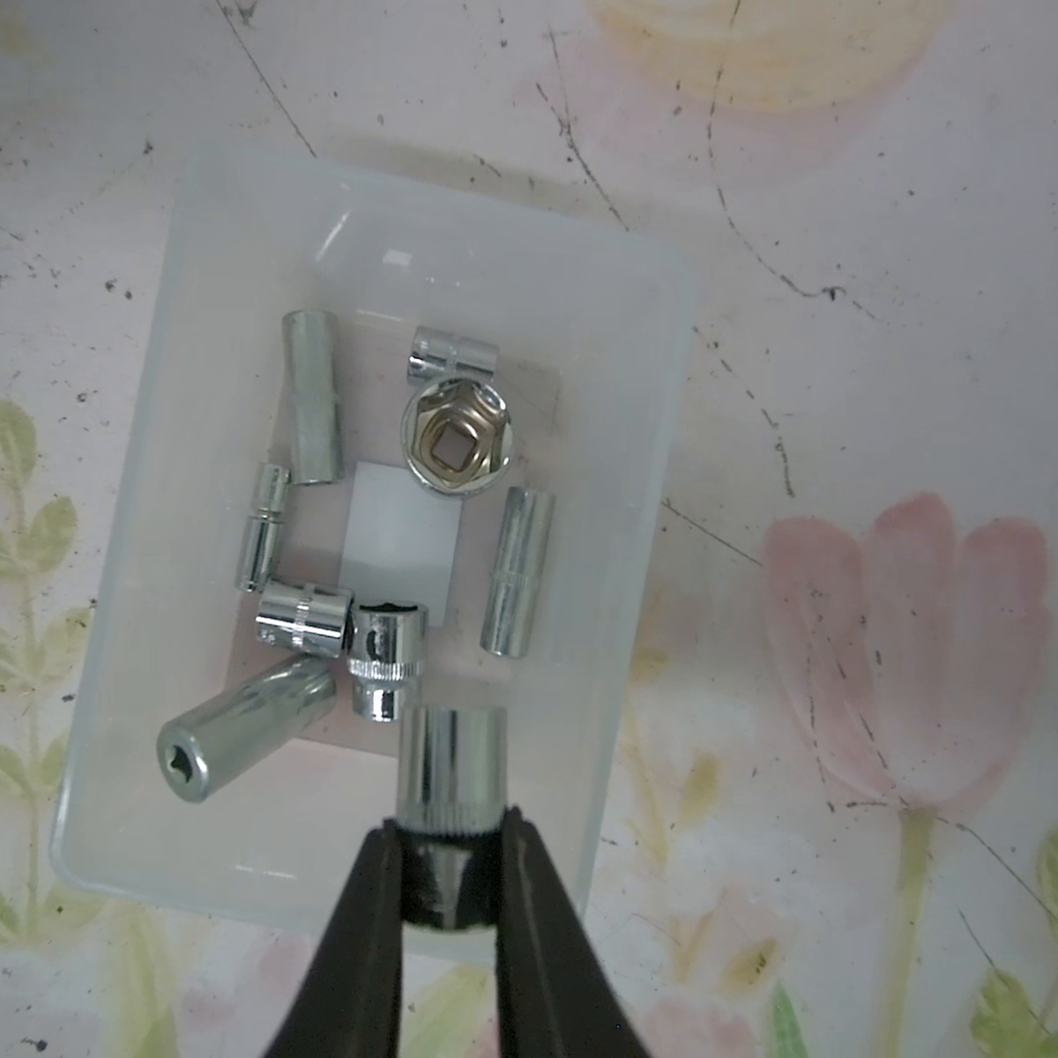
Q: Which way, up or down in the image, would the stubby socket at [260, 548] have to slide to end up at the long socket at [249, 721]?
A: down
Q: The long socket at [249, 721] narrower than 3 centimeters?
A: Yes.
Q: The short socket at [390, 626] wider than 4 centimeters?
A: No.
